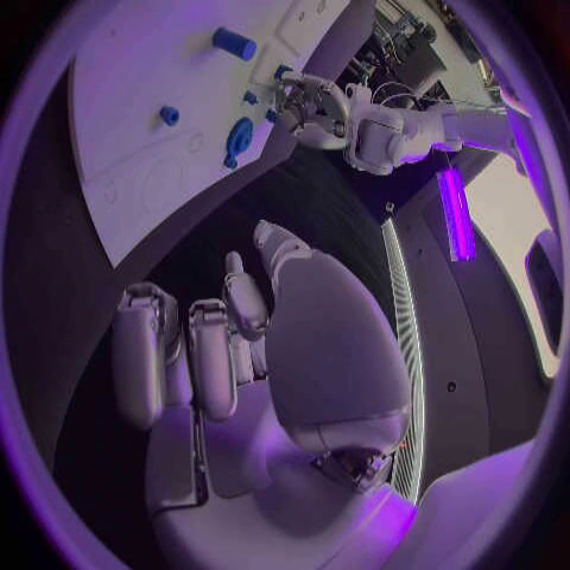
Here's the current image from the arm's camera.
How much distance separates the camera from the point at (217, 124) (centimeters)? Number only. 16.8
Could you figure out which of the point at (220, 135) and the point at (217, 187) is farther away? point at (217, 187)
Need the closer of the point at (181, 192) and the point at (221, 164) to the camera. point at (181, 192)
What depth would a depth sensor at the camera report for the point at (188, 156) (centimeters)? Number only. 16.2
Please give distance of the point at (217, 124) from the point at (259, 138). [centimeters] Number only. 17.1
If I'm looking through this camera, how far away is the point at (259, 138) (centimeters)? Number only. 30.7
How far from the point at (188, 156) is the point at (181, 192) (centimeters)? Number only. 5.1
